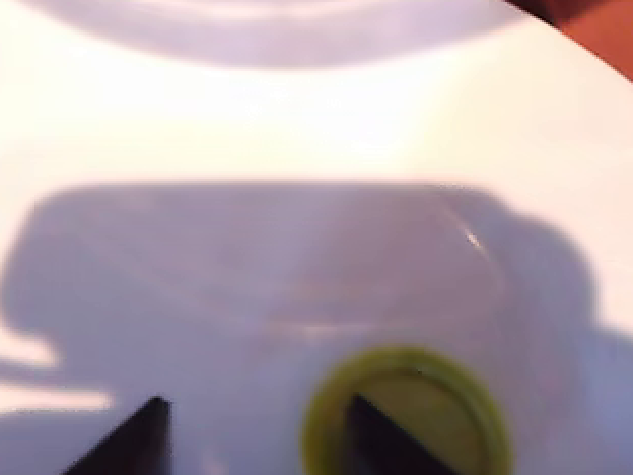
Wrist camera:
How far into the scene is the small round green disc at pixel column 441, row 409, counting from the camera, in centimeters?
Roughly 14.7 cm.

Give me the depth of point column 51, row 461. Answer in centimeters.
Roughly 14.4 cm.

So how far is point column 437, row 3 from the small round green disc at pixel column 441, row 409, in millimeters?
Roughly 68 mm.

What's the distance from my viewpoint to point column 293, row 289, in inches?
Roughly 6.0 in.

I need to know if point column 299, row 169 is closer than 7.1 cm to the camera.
No.

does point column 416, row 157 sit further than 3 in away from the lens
Yes.

